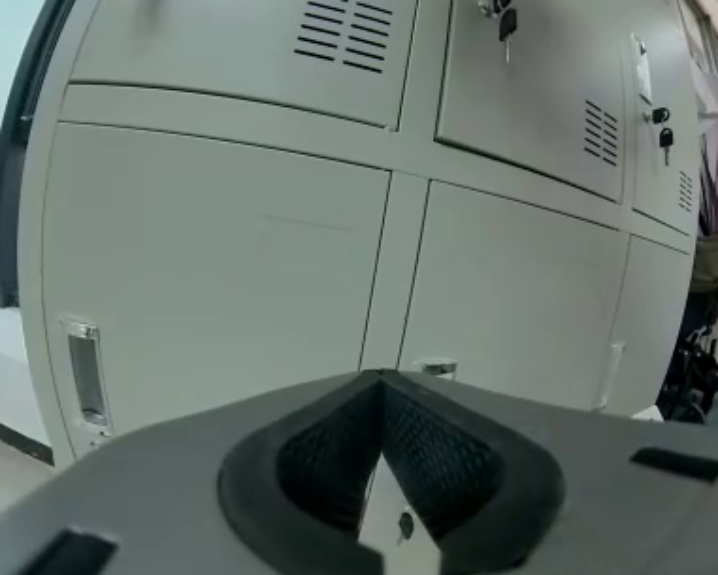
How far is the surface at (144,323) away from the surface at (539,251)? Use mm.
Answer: ~332 millimetres
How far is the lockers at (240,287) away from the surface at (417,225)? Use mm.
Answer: ~134 millimetres
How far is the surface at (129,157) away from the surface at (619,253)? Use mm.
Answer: ~487 millimetres
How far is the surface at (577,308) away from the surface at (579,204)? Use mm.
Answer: ~112 millimetres
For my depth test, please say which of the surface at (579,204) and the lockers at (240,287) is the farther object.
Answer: That's the surface at (579,204).
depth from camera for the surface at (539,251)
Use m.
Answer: 0.235 metres, roughly.
